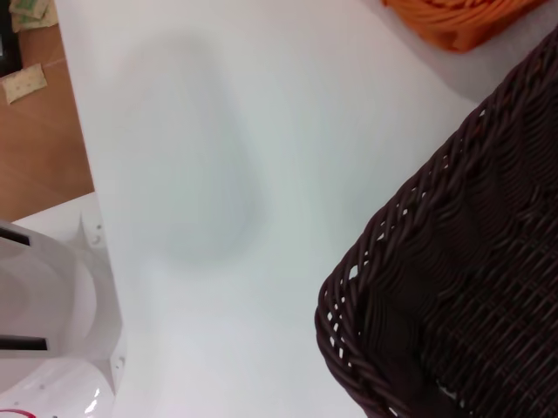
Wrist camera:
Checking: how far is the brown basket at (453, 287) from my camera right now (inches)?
The depth is 11.4 inches.
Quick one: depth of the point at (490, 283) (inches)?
Roughly 11.5 inches.
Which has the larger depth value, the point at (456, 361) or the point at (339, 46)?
Probably the point at (339, 46).
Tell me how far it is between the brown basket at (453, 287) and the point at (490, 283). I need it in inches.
They're about 0.8 inches apart.
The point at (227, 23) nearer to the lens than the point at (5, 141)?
Yes.
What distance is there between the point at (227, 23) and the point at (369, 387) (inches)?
Looks like 11.0 inches.
